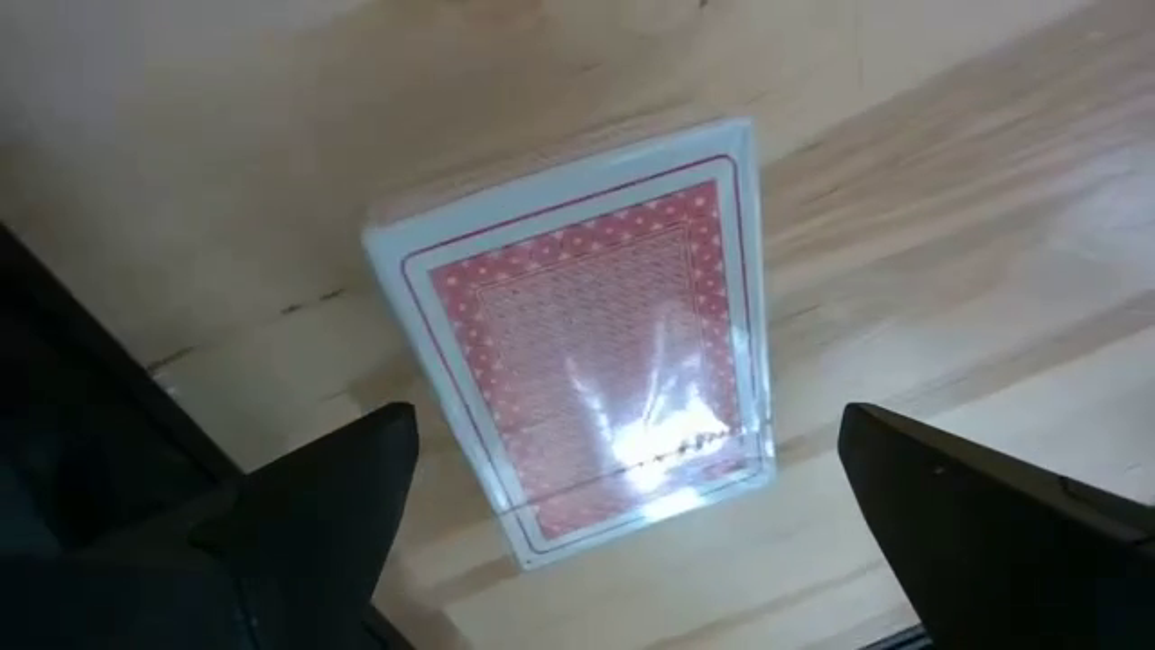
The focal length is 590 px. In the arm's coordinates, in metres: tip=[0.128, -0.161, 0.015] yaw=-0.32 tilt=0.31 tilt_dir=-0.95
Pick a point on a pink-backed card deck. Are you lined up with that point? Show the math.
Pink-backed card deck: pixel (587, 334)
Where the gripper would land: (594, 353)
Offset right in the image: about -0.002 m
Offset up in the image: about 0.005 m
Image right, in the arm's axes = (cos(yaw), sin(yaw)) = (cos(-0.32), sin(-0.32)) = (0.949, -0.315)
Image up, in the arm's axes = (-sin(yaw), cos(yaw)) = (0.315, 0.949)
Move = offset right * image right + offset up * image up = -0.002 * (0.949, -0.315) + 0.005 * (0.315, 0.949) = (0.000, 0.005) m
Goal = tip + move = (0.128, -0.161) + (0.000, 0.005) = (0.128, -0.156) m
Length of the move = sqrt(0.000^2 + 0.005^2) = 0.005 m
Lined up (within 0.02 m)? 0.005 < 0.02, so yes
